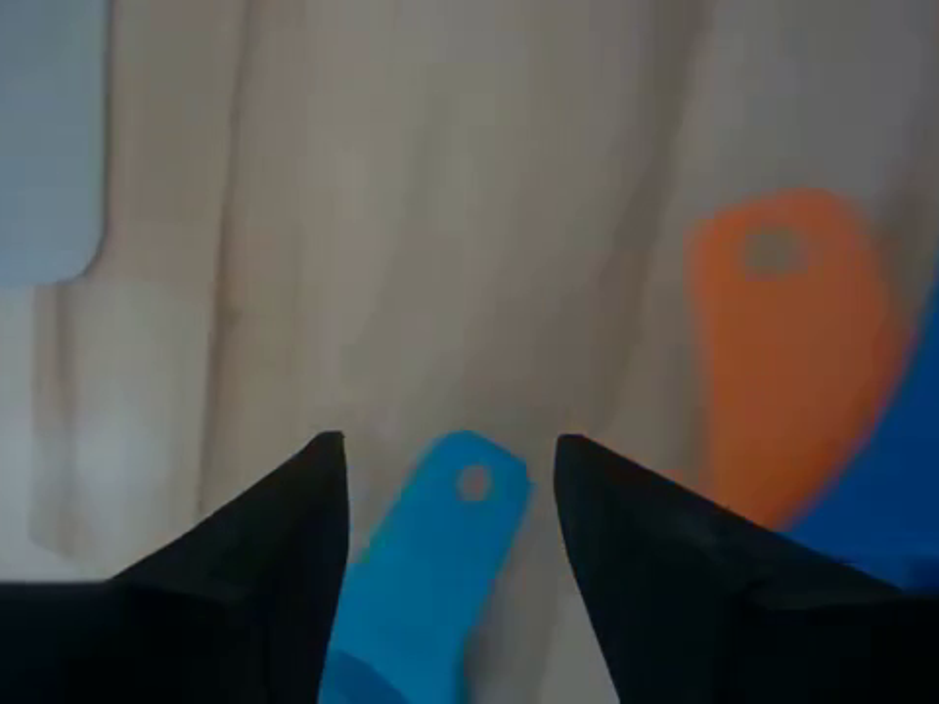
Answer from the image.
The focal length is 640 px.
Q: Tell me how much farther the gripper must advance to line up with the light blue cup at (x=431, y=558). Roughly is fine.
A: Around 4 cm
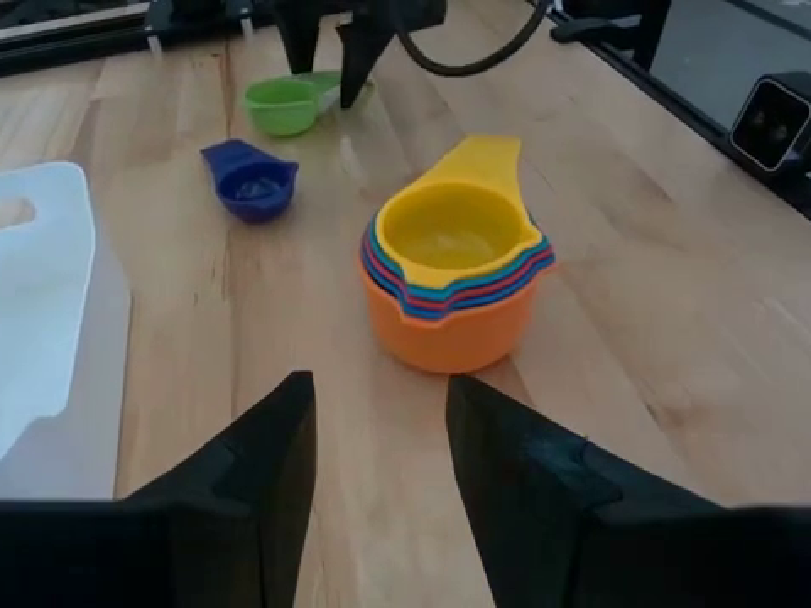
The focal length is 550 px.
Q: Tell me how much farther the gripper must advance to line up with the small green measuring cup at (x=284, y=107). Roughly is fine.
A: Around 35 cm
